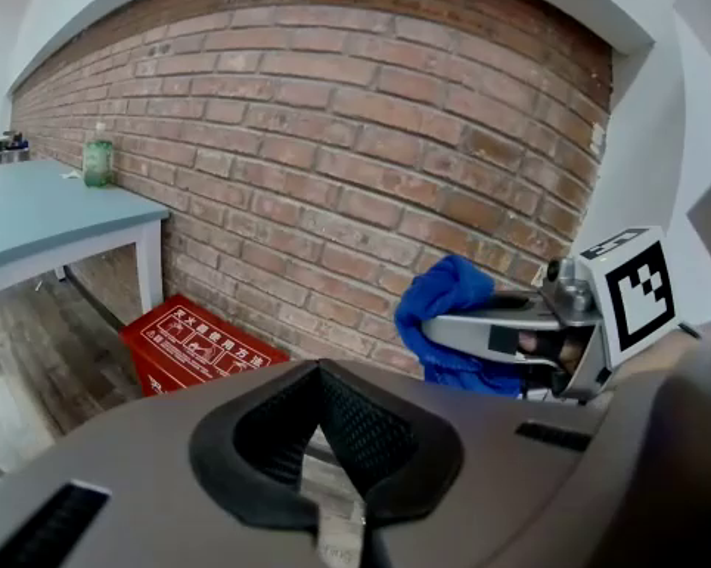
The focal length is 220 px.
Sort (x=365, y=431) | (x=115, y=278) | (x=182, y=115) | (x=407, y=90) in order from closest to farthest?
(x=365, y=431)
(x=407, y=90)
(x=182, y=115)
(x=115, y=278)

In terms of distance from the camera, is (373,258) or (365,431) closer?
(365,431)

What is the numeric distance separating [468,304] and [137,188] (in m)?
0.817

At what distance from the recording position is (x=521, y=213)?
0.367m

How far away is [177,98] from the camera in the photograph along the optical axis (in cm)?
32.1

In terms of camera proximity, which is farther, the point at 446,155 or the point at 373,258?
the point at 373,258

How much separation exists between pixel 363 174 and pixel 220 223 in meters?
0.344

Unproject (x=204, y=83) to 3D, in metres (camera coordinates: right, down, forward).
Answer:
(-0.328, -0.450, 0.308)

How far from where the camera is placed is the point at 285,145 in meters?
0.363

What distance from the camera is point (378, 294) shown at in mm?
470

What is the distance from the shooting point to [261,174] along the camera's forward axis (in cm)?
39.1

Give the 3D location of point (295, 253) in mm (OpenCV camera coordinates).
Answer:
(-125, -64, 453)

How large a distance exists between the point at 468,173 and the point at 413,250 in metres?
0.171

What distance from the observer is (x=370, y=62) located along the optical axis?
286mm

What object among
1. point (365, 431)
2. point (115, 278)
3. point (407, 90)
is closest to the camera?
point (365, 431)

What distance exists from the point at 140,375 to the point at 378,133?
77.6 centimetres

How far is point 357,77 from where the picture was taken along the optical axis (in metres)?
0.300

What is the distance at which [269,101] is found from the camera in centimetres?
32.7

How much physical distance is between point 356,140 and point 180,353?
0.554m

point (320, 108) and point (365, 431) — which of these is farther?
point (320, 108)

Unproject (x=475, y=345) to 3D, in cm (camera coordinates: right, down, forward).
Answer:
(8.6, 4.5, 15.3)

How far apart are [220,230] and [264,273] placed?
151 mm

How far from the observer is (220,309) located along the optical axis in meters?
0.552
